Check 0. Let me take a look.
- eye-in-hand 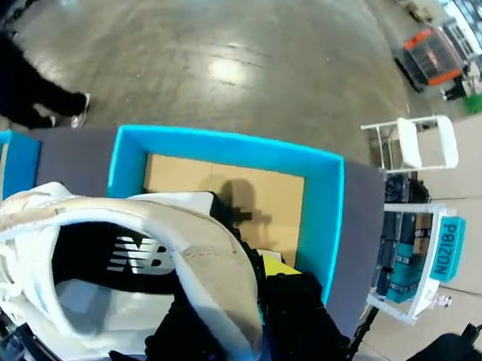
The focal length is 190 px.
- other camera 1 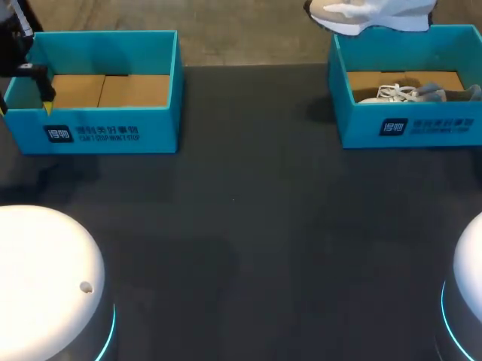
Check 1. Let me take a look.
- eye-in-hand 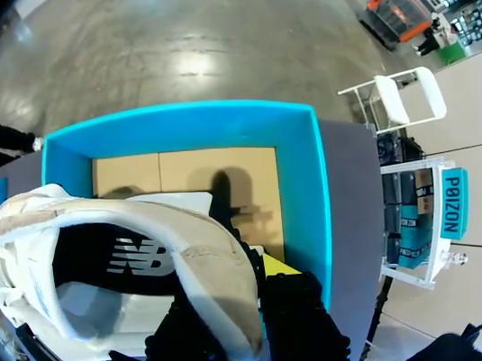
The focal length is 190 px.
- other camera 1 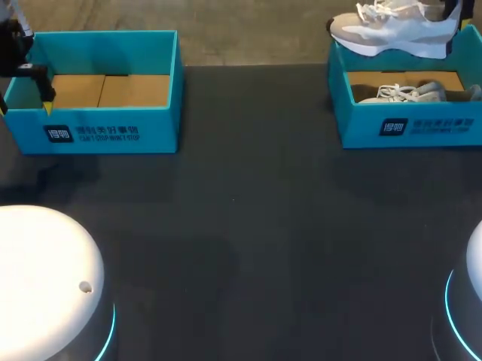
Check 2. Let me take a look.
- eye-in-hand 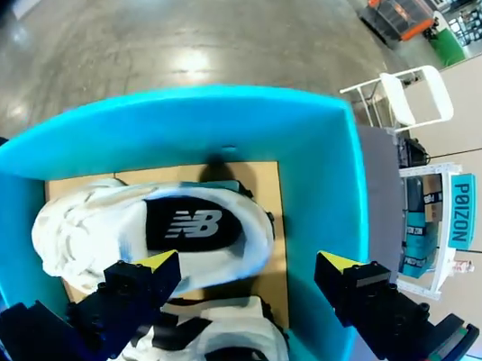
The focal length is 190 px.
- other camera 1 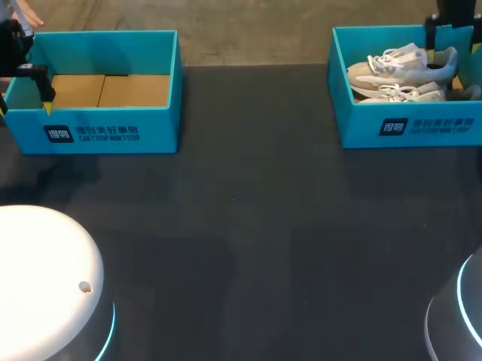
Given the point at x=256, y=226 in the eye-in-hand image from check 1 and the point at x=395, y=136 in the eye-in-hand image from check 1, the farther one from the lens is the point at x=395, y=136 in the eye-in-hand image from check 1.
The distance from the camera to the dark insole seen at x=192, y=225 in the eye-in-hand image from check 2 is 0.2m.
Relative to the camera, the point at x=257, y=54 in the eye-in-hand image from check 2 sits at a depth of 1.1m.
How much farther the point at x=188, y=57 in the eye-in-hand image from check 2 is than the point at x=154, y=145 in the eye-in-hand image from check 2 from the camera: 0.9m.
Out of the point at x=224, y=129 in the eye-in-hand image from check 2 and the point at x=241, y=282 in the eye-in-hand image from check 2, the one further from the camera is the point at x=241, y=282 in the eye-in-hand image from check 2.
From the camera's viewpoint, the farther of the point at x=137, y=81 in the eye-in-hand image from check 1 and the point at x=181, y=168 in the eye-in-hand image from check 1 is the point at x=137, y=81 in the eye-in-hand image from check 1.
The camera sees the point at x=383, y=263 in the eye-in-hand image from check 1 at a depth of 1.1m.
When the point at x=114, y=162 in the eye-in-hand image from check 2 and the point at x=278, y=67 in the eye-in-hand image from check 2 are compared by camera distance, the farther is the point at x=278, y=67 in the eye-in-hand image from check 2.
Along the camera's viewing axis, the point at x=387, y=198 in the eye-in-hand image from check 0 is 1.2m out.
